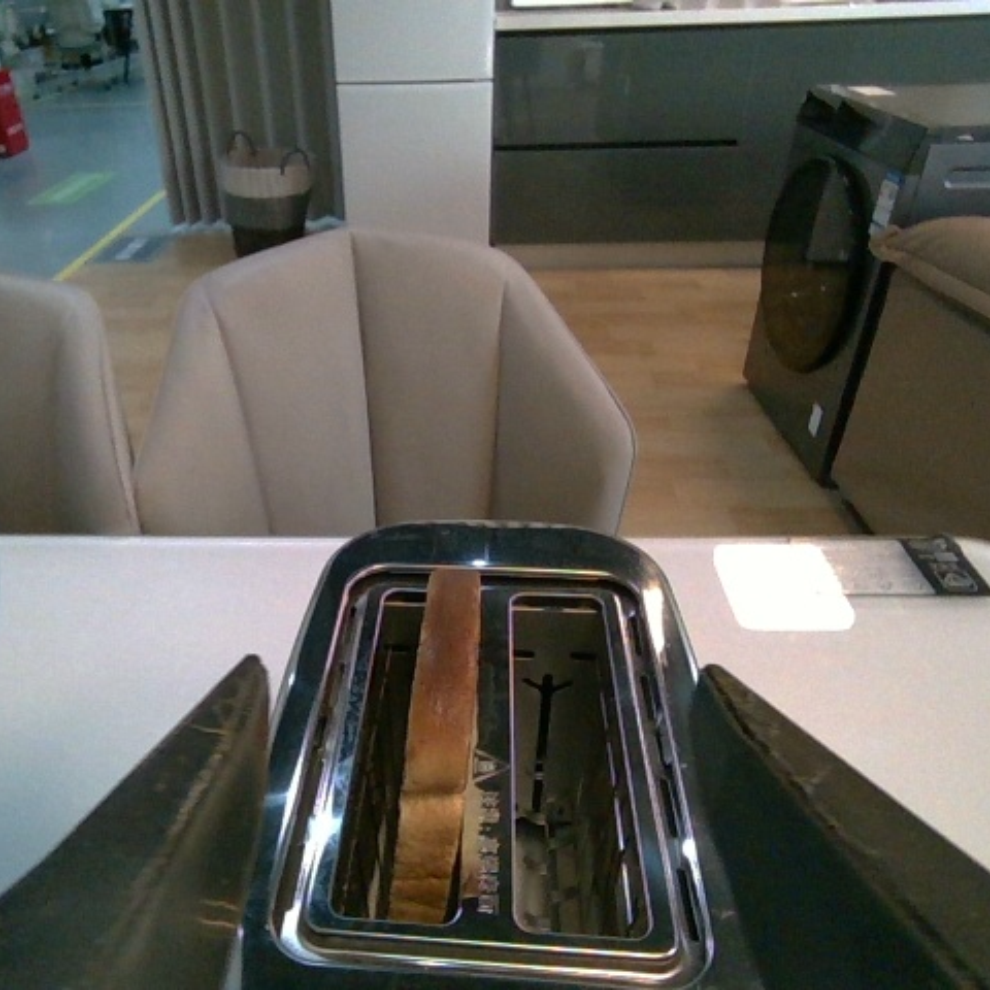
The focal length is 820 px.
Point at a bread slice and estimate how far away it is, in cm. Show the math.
Location: (440, 724)
Edges: (407, 742), (472, 750)
Span in pixels = √((472 - 407)² + (750 - 742)²) = 65 px
Real span ≈ 1.9 cm
Distance from the camera = focal length · real span / span in pixels = 820 · 1.9 / 65 = 24.0 cm
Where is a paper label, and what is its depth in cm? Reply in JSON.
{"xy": [947, 564], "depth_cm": 65.7}
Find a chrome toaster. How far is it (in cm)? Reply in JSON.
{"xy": [491, 547], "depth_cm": 36.2}
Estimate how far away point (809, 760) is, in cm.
7.9
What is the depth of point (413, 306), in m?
0.86
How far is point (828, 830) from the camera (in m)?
0.07
